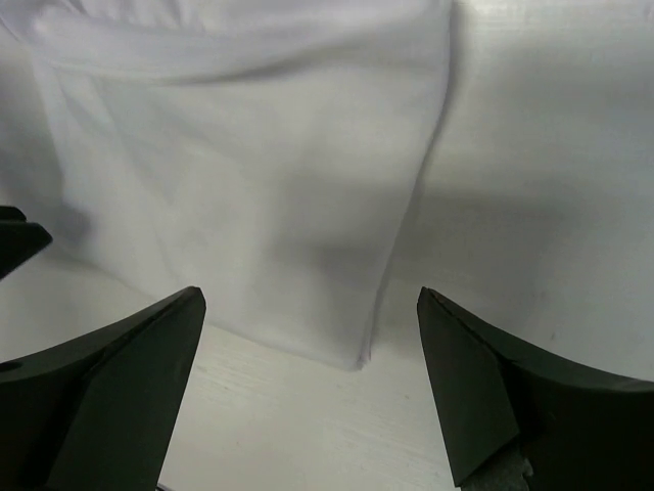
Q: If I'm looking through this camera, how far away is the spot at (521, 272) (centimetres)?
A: 17.7 centimetres
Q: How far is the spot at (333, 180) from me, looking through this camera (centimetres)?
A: 19.5 centimetres
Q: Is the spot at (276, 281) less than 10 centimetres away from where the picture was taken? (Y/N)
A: N
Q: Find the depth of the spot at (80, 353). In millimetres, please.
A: 83 millimetres
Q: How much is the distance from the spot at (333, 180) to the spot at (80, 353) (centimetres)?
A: 13.6 centimetres
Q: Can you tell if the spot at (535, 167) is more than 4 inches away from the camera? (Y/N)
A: Y
